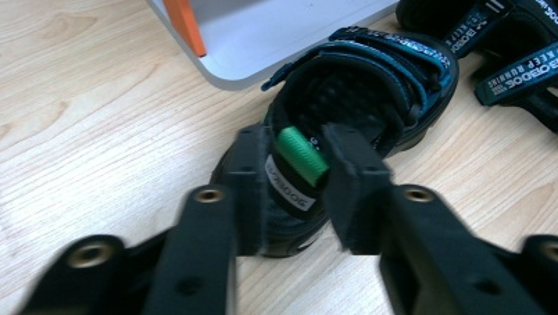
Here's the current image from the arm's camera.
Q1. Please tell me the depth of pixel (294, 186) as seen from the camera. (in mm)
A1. 133

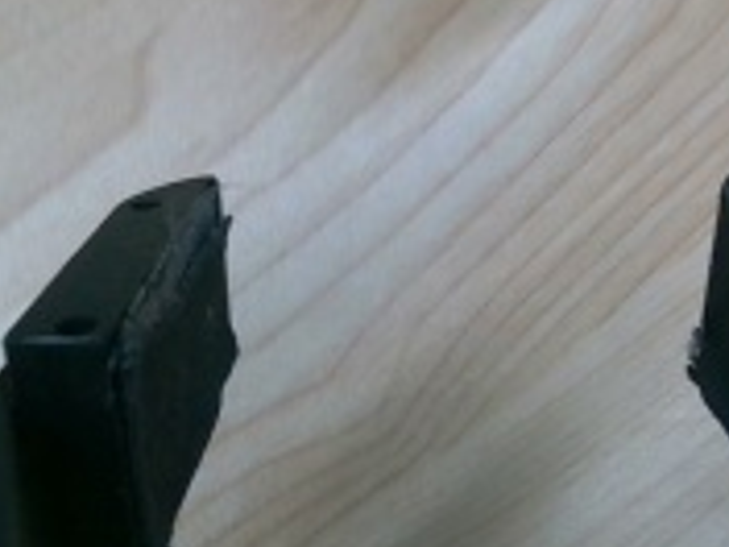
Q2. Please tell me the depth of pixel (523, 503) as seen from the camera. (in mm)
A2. 127

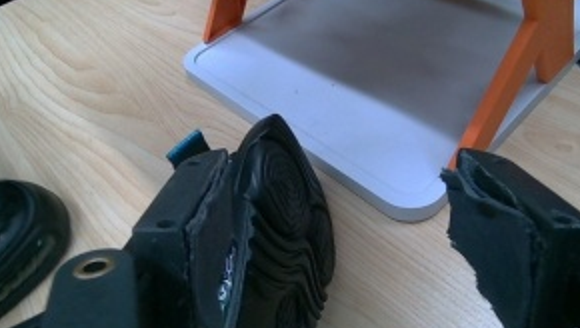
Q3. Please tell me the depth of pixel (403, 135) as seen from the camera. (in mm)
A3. 266

